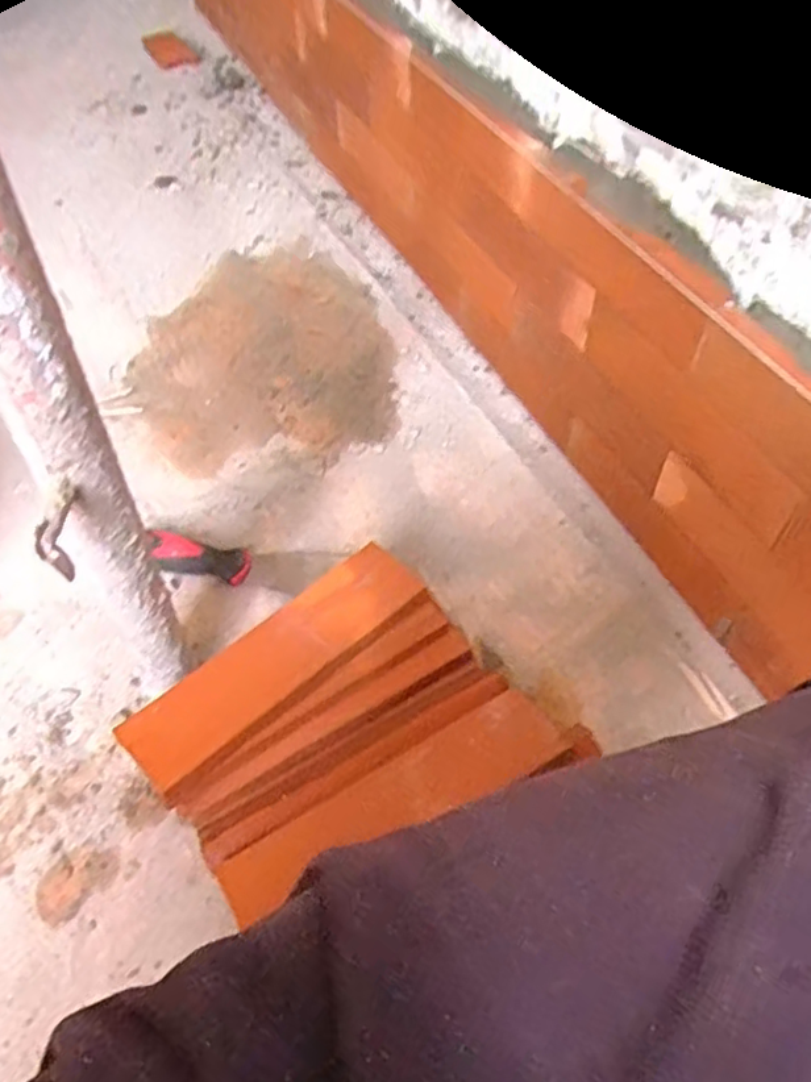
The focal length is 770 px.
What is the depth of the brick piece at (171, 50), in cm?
141.2
